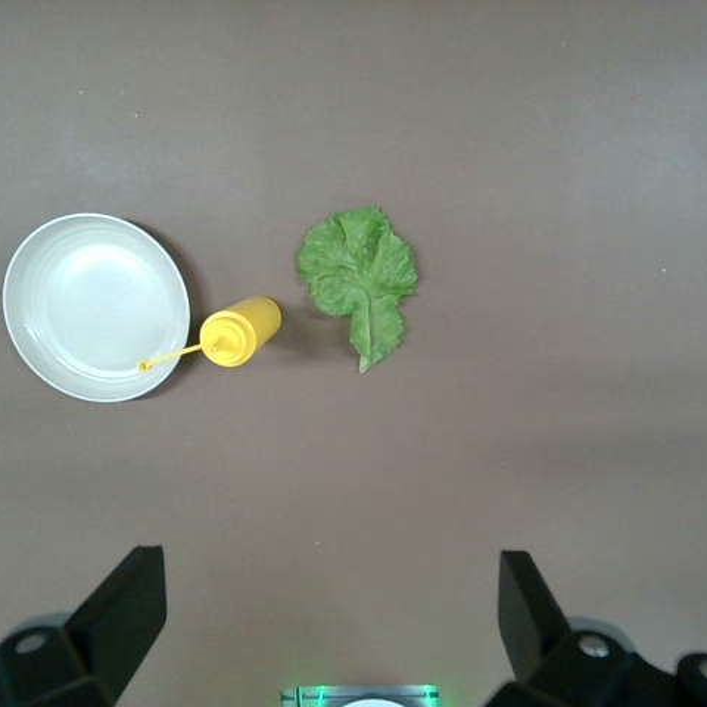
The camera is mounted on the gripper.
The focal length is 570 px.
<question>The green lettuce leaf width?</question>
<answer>107 mm</answer>
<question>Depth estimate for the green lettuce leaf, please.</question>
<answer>588 mm</answer>
